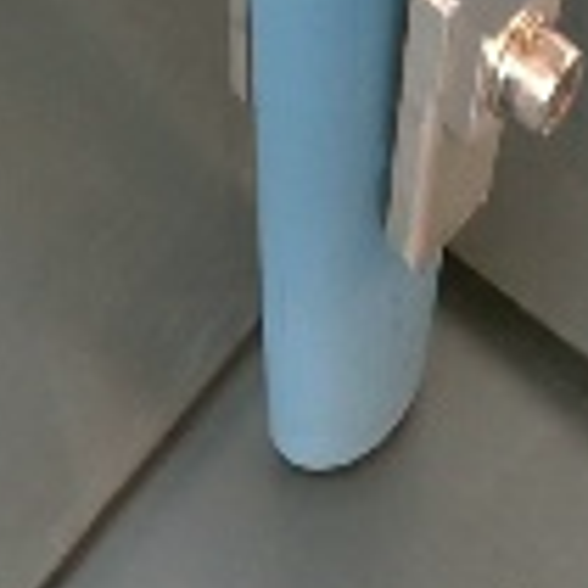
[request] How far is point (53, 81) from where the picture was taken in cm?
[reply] It's 18.2 cm away.
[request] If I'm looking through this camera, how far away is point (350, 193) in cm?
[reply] 14.4 cm.
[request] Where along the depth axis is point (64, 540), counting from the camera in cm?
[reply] That's 18.1 cm.
